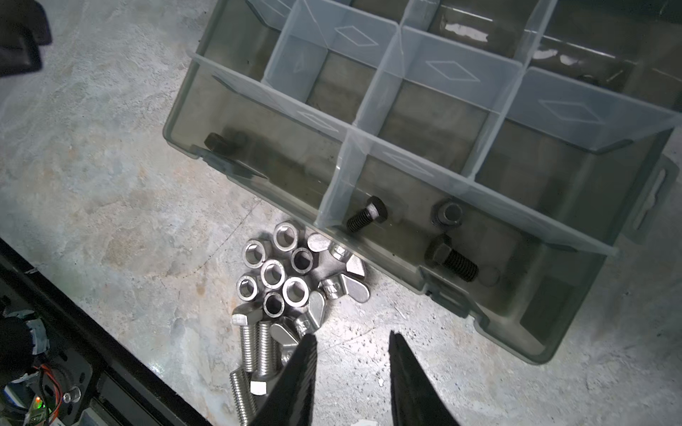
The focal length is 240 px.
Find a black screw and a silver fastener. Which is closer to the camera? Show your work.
Black screw: at (375, 213), depth ≈ 17.3 cm
Silver fastener: at (256, 252), depth ≈ 21.6 cm
Depths: 17.3 < 21.6
Answer: black screw
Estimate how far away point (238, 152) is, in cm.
23.0
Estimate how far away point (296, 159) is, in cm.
21.6
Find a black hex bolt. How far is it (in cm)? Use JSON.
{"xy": [441, 255], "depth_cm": 16.1}
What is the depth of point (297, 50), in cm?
17.8
